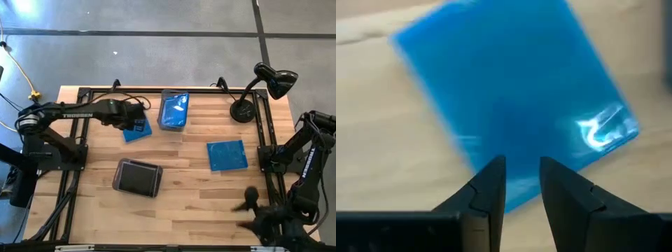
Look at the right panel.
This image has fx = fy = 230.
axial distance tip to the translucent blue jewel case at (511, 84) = 100 millimetres
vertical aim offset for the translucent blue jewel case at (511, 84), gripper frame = 24 millimetres up
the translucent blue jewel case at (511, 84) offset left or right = 6 millimetres left
